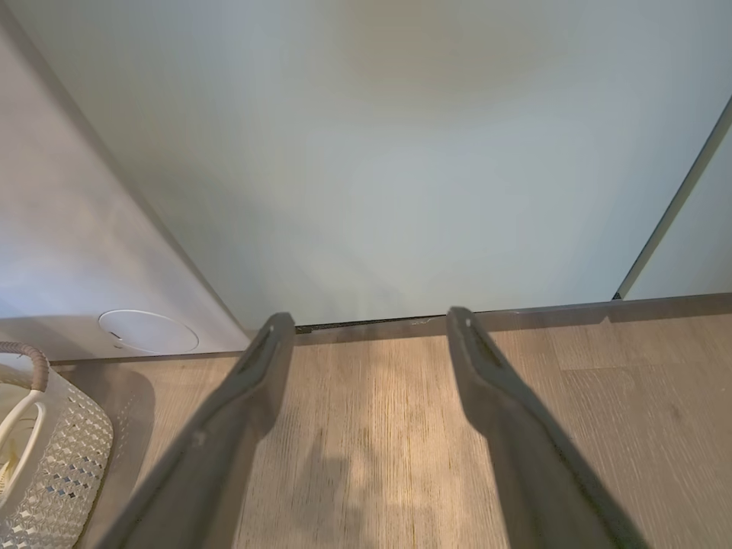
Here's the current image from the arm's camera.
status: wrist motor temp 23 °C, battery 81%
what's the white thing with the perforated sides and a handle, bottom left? a woven-look plastic basket
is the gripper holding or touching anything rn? no, nothing between the fingers
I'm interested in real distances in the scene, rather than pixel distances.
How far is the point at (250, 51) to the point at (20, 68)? 13.7 cm
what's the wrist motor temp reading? The wrist motor temp is 23 °C.
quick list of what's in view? A wood-look floor, pale flat panels, a white appliance-like unit with a round cover, a white basket and the two gripper fingers.
